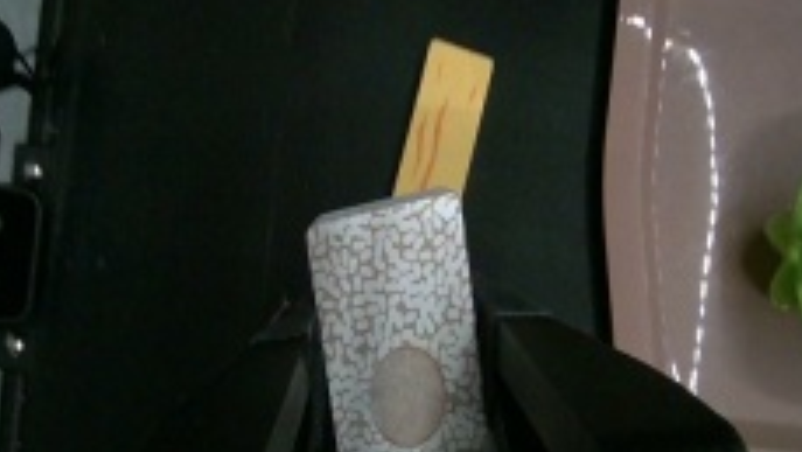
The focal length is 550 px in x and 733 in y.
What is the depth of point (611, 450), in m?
0.07
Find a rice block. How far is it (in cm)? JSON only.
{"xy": [404, 429], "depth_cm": 12.1}
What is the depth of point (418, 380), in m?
0.12
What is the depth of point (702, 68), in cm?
21.9
